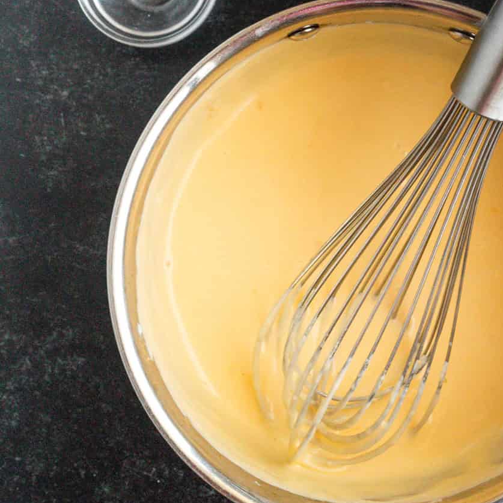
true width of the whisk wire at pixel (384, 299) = 2.4 inches
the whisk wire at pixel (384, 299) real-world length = 5.6 inches
